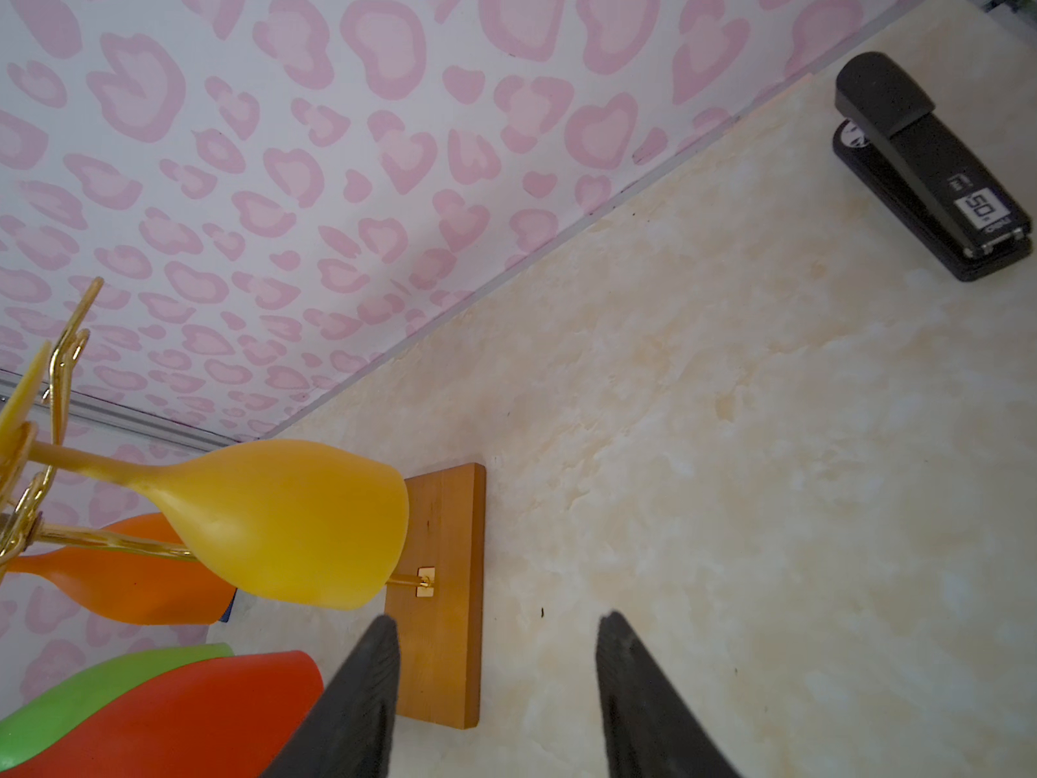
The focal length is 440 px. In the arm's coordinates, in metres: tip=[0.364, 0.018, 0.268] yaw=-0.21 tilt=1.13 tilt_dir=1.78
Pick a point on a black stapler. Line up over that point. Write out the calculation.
Black stapler: pixel (895, 144)
Where the gripper would land: (759, 644)
Gap right in the picture ≈ 0.156 m
Gap up in the picture ≈ 0.254 m
Picture right, in the arm's axes = (cos(yaw), sin(yaw)) = (cos(-0.21), sin(-0.21)) = (0.978, -0.208)
Picture up, in the arm's axes = (-sin(yaw), cos(yaw)) = (0.208, 0.978)
Move = gap right · picture right + gap up · picture up = 0.156 · (0.978, -0.208) + 0.254 · (0.208, 0.978) = (0.205, 0.216) m
Target = tip + move = (0.364, 0.018) + (0.205, 0.216) = (0.569, 0.234) m
Length of the move = √(0.205² + 0.216²) = 0.298 m
Lined up before the move (within 0.02 m)? 0.298 ≥ 0.02, so no
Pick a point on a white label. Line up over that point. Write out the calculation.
White label: pixel (982, 206)
Where the gripper would land: (759, 644)
Gap right in the picture ≈ 0.174 m
Gap up in the picture ≈ 0.200 m
Picture right, in the arm's axes = (cos(yaw), sin(yaw)) = (cos(-0.21), sin(-0.21)) = (0.978, -0.208)
Picture up, in the arm's axes = (-sin(yaw), cos(yaw)) = (0.208, 0.978)
Move = gap right · picture right + gap up · picture up = 0.174 · (0.978, -0.208) + 0.200 · (0.208, 0.978) = (0.212, 0.159) m
Target = tip + move = (0.364, 0.018) + (0.212, 0.159) = (0.576, 0.177) m
Length of the move = √(0.212² + 0.159²) = 0.265 m
Lined up before the move (within 0.02 m)? 0.265 ≥ 0.02, so no
